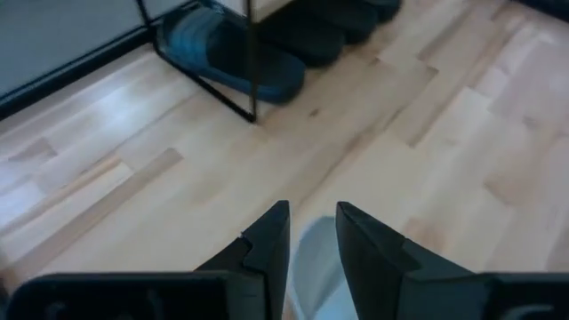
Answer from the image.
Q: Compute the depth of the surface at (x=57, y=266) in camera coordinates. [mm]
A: 285
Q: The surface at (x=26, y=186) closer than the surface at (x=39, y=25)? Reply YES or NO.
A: YES.
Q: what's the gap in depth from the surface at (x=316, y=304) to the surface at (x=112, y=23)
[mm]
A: 192
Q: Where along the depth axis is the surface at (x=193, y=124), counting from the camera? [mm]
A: 373
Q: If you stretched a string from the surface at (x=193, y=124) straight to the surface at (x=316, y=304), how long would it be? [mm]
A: 259
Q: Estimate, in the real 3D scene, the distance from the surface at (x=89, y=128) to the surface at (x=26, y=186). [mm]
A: 92
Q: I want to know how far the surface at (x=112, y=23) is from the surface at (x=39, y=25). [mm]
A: 108
